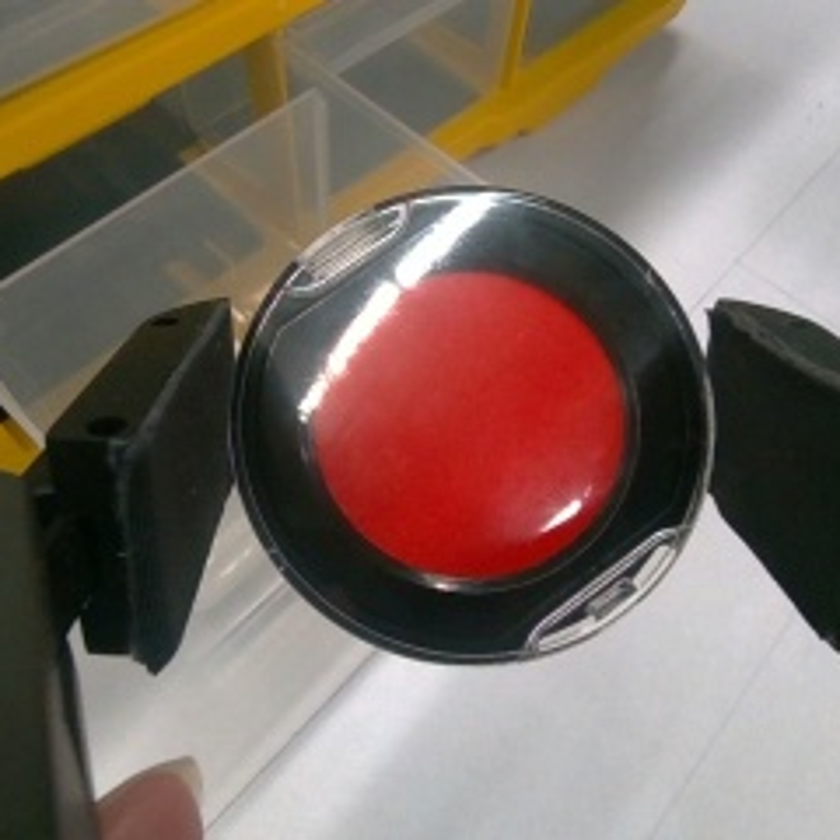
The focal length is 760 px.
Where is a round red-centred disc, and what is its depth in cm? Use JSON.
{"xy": [470, 425], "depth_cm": 9.0}
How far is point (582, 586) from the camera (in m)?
0.087
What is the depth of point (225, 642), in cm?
23.3
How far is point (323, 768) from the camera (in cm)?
21.7
